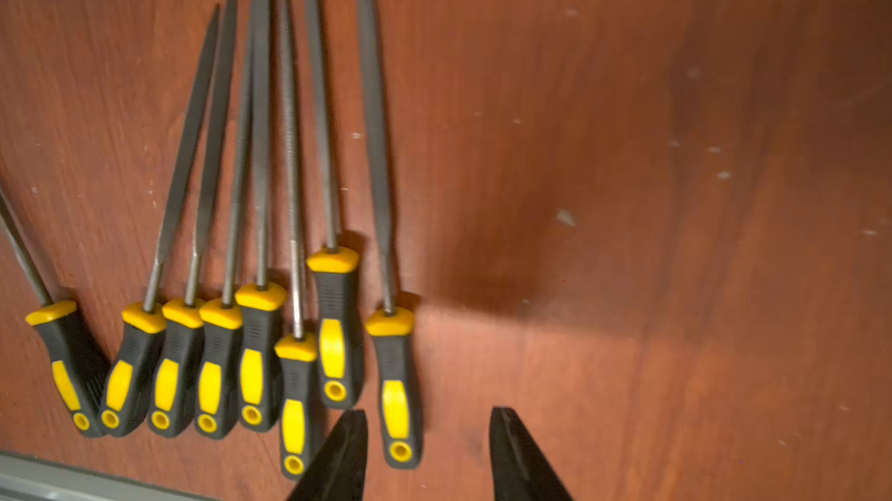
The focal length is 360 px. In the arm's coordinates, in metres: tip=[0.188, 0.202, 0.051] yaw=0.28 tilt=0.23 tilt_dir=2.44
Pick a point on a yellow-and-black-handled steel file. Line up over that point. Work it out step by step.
Yellow-and-black-handled steel file: pixel (394, 384)
Where the gripper would land: (451, 339)
Error right in the picture: about -0.020 m
Error up in the picture: about -0.013 m
Picture right, in the arm's axes = (cos(yaw), sin(yaw)) = (cos(0.28), sin(0.28)) = (0.961, 0.276)
Picture up, in the arm's axes = (-sin(yaw), cos(yaw)) = (-0.276, 0.961)
Move = error right * picture right + error up * picture up = -0.020 * (0.961, 0.276) + (-0.013) * (-0.276, 0.961) = (-0.016, -0.018) m
Goal = tip + move = (0.188, 0.202) + (-0.016, -0.018) = (0.172, 0.184) m
Length of the move = sqrt((-0.016)^2 + (-0.018)^2) = 0.024 m
Lined up before moving (within 0.02 m)? 0.024 >= 0.02, so no
